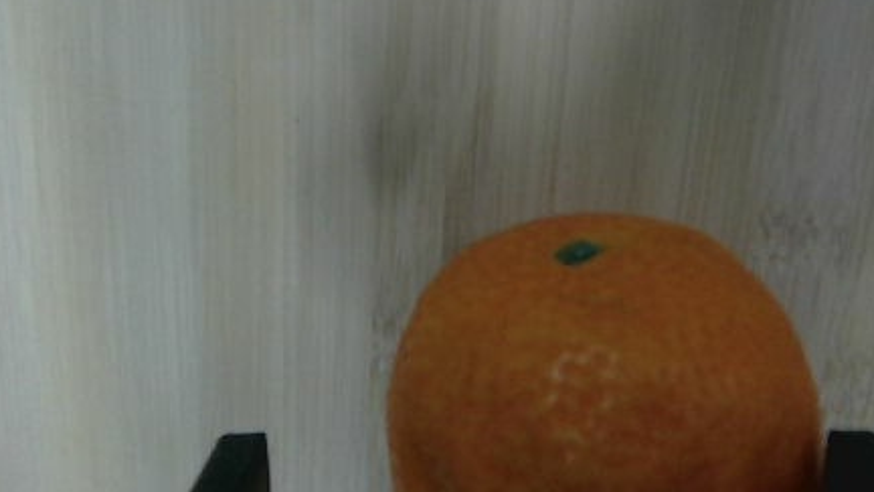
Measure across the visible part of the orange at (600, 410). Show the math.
Physical size ~ 6.7 cm
Edge pixels: (389, 410), (818, 410)
Apparent size = 818 - 389 = 429 px
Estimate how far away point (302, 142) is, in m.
0.170
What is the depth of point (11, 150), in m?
0.173
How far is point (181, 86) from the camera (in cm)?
16.7
